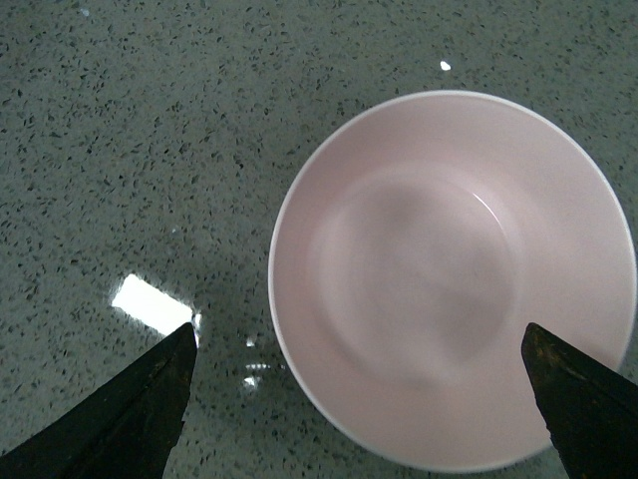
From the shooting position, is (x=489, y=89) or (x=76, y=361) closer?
(x=76, y=361)

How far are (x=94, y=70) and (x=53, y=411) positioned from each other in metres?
0.138

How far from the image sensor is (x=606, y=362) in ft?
0.423

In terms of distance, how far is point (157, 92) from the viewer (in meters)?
0.165

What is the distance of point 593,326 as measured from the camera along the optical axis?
0.136 metres

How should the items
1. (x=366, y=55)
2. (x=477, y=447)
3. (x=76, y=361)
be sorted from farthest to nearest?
(x=366, y=55) → (x=76, y=361) → (x=477, y=447)

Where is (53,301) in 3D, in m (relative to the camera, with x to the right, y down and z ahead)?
(-0.105, 0.023, 0.155)

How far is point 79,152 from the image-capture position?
16.1cm

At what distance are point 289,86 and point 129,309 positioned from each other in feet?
0.372

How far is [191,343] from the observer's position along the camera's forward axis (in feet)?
0.320

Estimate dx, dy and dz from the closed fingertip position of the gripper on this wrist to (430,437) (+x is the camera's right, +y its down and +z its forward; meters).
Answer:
(0.029, 0.041, 0.030)

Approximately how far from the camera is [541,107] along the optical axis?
178 millimetres

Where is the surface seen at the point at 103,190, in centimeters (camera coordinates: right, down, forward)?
(-8.8, -2.2, 16.0)

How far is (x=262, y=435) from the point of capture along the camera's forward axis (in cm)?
15.6

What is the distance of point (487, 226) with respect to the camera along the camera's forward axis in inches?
6.58

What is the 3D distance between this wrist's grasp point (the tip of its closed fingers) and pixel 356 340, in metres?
0.062

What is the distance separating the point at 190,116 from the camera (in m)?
0.165

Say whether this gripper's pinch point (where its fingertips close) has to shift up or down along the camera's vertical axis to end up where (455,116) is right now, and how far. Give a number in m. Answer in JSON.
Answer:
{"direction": "up", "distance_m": 0.066}

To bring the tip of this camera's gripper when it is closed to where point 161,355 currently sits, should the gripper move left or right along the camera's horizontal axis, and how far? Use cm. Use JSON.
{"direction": "left", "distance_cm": 4.2}

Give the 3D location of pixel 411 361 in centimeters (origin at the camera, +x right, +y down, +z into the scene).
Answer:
(3.7, 4.7, 16.0)

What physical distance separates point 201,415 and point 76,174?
0.359 ft

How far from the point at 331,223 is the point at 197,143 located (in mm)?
65

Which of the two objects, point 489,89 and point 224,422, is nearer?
point 224,422

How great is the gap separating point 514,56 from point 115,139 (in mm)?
179

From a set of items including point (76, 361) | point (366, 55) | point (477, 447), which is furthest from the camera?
point (366, 55)

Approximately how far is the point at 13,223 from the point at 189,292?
0.248 ft

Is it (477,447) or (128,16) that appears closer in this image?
(477,447)
